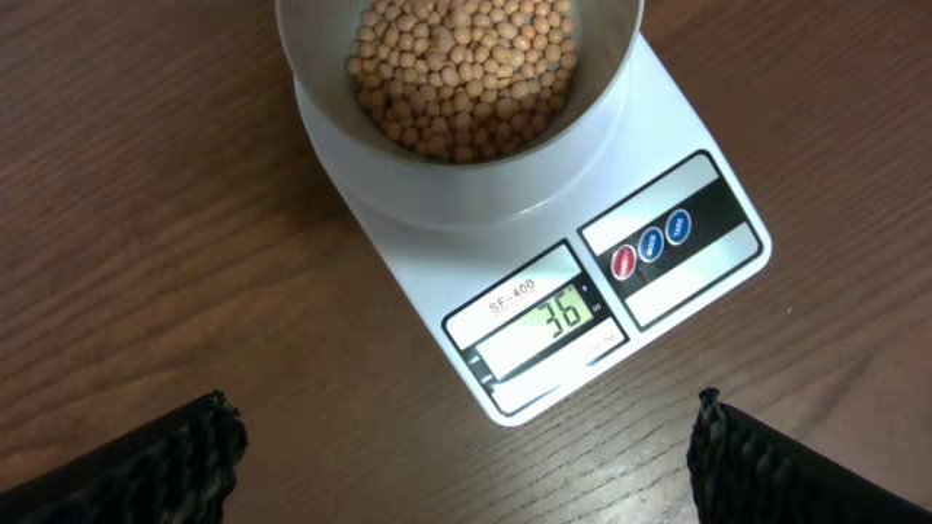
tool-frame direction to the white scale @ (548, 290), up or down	down
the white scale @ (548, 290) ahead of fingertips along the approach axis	113 millimeters
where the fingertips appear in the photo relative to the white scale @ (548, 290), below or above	below
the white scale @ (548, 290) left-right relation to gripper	right
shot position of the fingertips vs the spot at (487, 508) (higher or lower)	higher
